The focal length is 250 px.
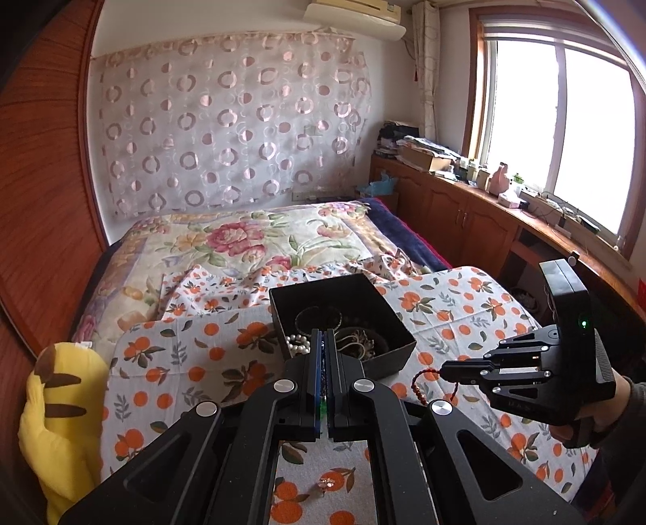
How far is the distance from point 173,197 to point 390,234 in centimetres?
168.5

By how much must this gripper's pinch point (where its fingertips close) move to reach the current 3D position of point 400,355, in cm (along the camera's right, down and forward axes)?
(8.1, 4.8, 10.8)

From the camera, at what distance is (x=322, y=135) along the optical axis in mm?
1854

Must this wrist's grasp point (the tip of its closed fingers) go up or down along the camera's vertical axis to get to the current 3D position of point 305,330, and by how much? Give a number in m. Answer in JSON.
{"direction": "down", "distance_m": 0.035}

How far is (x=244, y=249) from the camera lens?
0.991m

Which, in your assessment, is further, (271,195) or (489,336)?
(271,195)

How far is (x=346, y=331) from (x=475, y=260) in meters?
1.405

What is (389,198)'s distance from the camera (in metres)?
1.886

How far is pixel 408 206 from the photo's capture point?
1.826 meters

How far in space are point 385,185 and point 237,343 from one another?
6.075 feet

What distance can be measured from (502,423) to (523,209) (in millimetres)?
1558

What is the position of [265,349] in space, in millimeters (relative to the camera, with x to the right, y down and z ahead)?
(-69, 91, 287)

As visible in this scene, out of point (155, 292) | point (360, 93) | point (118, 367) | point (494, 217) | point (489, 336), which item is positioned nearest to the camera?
point (118, 367)

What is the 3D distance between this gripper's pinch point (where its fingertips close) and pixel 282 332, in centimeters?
12.5

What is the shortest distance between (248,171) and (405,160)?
4.212 feet

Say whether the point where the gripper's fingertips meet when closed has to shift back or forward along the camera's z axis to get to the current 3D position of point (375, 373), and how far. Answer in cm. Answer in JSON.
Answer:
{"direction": "forward", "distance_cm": 11.3}

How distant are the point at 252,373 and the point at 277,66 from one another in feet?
6.801

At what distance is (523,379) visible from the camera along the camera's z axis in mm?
138

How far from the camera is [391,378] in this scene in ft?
0.860

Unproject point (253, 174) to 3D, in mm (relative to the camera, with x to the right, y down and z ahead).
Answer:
(-565, -825, 1863)

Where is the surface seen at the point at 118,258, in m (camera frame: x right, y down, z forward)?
(-0.858, -0.069, 0.783)

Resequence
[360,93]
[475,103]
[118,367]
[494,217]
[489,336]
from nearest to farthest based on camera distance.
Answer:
[118,367] → [489,336] → [494,217] → [475,103] → [360,93]

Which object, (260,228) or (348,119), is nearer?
(260,228)

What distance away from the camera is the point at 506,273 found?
47.58 inches

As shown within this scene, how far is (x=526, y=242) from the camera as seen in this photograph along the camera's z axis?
100.4 cm

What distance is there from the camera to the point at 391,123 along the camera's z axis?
186.0cm

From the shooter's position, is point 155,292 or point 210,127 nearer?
point 155,292
